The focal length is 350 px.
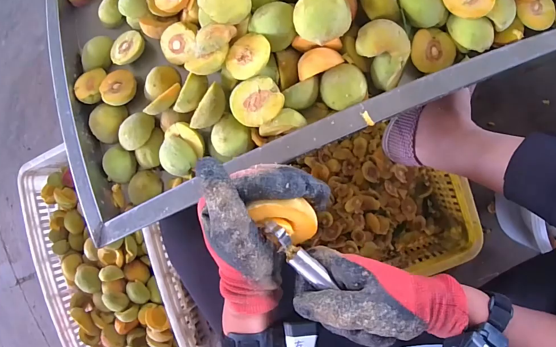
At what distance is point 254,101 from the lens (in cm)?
35.8

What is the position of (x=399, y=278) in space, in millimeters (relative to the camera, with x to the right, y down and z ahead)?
(98, 86, 264)

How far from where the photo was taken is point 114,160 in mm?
441

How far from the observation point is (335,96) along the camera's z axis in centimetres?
36.4

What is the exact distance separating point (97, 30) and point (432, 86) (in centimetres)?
51.7

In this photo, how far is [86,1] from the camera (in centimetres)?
49.2

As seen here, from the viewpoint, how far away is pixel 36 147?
3.242 feet

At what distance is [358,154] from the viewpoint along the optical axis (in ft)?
2.255

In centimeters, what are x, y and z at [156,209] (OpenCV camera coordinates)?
(-14.3, 4.2, 39.2)

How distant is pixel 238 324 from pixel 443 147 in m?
0.326

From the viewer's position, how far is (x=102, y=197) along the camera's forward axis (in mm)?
440

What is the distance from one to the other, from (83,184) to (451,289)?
44.3 centimetres

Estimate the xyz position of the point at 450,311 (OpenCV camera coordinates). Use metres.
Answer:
(0.140, 0.113, 0.244)

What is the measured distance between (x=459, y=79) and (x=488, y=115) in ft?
1.692

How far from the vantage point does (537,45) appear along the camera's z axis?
312 millimetres

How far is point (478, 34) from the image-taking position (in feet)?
1.070

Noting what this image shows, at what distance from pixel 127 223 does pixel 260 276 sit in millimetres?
210

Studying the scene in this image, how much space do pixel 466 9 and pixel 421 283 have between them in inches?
11.50
